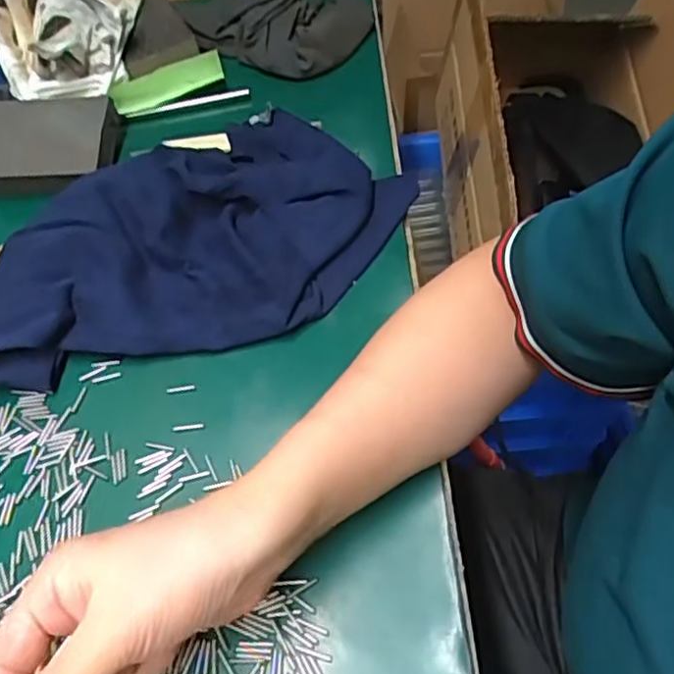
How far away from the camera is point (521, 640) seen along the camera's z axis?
48.0 centimetres

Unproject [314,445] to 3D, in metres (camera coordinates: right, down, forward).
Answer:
(-0.010, 0.049, 0.298)

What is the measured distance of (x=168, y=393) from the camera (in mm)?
396

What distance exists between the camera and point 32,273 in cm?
41.5

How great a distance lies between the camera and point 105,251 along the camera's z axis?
16.79 inches

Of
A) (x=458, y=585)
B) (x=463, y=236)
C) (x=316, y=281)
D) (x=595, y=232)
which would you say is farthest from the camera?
(x=463, y=236)

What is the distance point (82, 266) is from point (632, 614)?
0.355 m

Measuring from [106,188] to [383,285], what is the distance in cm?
20.2

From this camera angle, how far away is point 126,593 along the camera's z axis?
25.2 centimetres

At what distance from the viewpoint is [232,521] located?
272mm

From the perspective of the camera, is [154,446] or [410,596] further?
[154,446]

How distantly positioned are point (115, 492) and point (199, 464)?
0.048 m

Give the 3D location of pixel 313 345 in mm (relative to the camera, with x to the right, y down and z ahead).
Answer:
(-15, 5, 405)

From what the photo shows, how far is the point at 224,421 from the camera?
38.1 centimetres

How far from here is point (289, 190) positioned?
44.1cm

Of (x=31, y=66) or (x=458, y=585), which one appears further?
(x=31, y=66)

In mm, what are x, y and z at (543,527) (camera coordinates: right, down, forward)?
(152, 140, 489)

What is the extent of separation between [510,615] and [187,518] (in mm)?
306

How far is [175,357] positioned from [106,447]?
0.066m

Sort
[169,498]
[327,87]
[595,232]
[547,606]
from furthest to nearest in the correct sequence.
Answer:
[327,87] → [547,606] → [169,498] → [595,232]

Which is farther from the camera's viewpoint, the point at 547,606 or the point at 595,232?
the point at 547,606

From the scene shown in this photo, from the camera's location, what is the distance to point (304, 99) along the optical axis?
21.14 inches

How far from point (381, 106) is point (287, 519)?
38.4 cm
